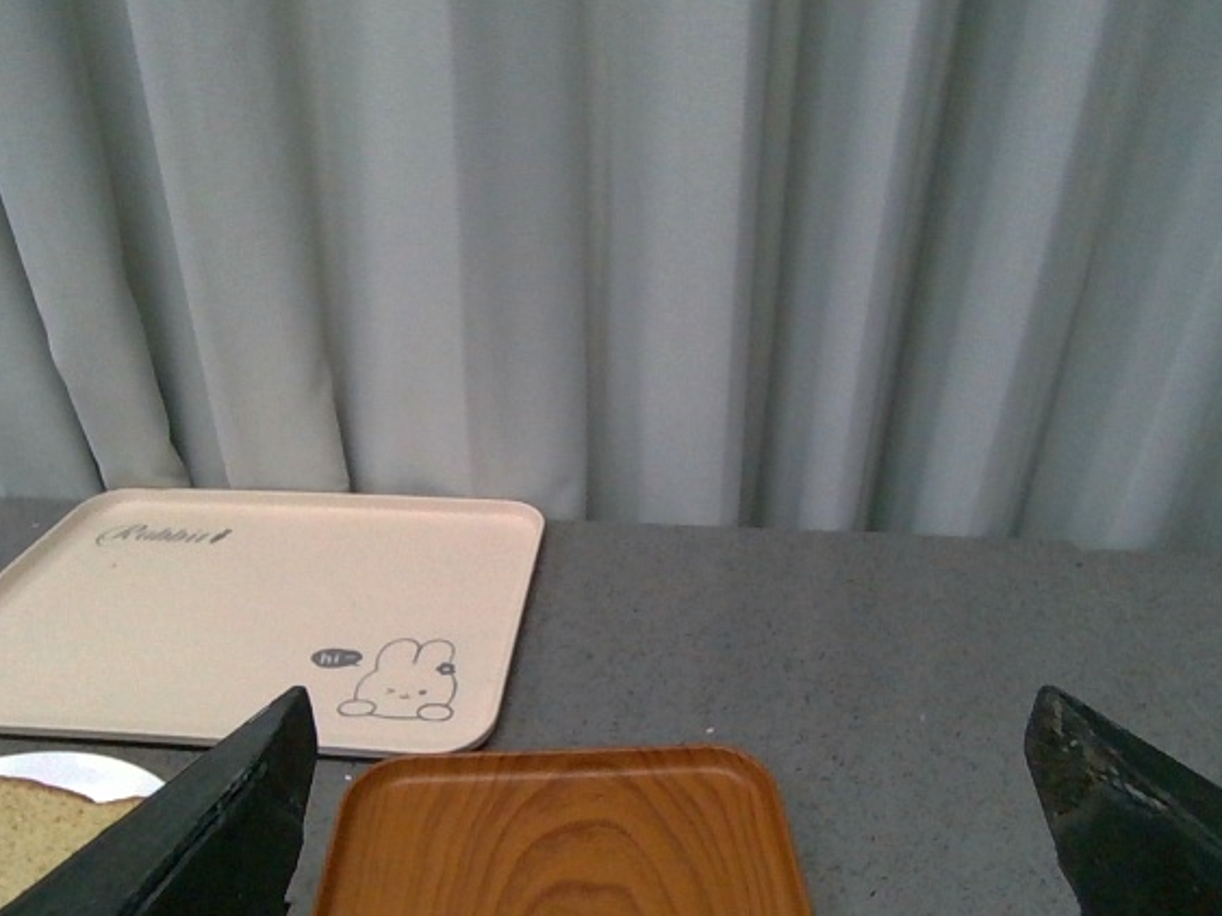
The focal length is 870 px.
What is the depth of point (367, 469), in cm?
69.8
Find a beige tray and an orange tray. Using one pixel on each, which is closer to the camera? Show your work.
Beige tray: at (174, 606), depth: about 59.3 cm
Orange tray: at (578, 884), depth: about 40.1 cm
Comparison: 40.1 < 59.3
Closer to the camera: orange tray
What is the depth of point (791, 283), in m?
0.62
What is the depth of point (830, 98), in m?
0.56
